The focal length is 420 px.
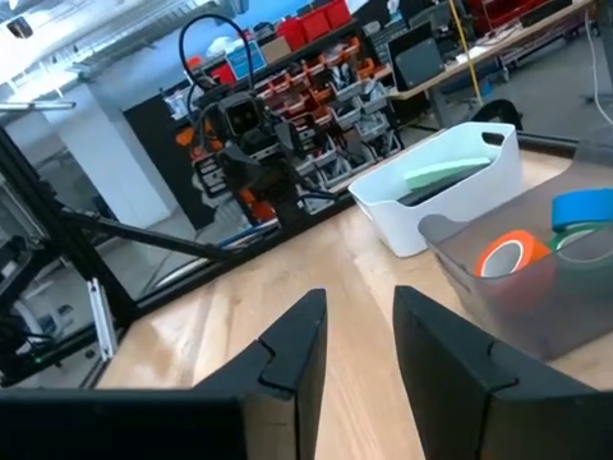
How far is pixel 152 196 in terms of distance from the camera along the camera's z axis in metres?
4.841

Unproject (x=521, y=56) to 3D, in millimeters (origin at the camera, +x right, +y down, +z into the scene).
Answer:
(2271, -1825, 4260)

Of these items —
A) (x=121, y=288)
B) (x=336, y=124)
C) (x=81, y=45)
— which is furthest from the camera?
(x=81, y=45)

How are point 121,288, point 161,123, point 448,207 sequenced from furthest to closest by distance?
point 161,123, point 121,288, point 448,207

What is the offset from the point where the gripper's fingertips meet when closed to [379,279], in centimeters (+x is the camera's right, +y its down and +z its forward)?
(7.3, 3.9, 37.5)

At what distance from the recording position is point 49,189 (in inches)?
27.74

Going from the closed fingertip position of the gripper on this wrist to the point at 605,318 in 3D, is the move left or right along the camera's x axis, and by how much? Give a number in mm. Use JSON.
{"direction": "right", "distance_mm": 185}

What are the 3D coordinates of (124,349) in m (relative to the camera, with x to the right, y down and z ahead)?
(-0.299, 0.197, 0.684)

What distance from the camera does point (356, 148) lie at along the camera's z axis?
2351 millimetres

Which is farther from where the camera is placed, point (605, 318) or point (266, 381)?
point (605, 318)

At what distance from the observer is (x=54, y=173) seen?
15.176 feet

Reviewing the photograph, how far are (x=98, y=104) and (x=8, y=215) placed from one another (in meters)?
1.489

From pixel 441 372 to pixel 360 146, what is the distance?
2.329m

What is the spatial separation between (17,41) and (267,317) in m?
4.668

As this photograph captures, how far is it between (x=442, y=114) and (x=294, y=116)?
0.980 m

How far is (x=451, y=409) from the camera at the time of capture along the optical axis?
0.226 feet

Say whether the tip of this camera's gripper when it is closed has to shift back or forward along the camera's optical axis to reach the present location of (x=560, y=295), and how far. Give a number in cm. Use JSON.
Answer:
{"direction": "forward", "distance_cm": 14.5}

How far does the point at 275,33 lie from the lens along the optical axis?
86.79 inches

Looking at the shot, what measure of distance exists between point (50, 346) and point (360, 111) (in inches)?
72.04

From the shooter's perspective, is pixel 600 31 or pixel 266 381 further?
pixel 600 31

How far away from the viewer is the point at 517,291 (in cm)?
25.0

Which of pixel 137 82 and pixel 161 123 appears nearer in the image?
pixel 161 123

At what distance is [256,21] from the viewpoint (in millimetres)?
4138

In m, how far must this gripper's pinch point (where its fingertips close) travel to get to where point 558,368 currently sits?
0.234

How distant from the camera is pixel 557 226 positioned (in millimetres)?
335

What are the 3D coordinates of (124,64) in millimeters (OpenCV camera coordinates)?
(-1972, -1794, 4513)

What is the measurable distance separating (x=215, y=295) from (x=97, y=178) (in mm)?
4619
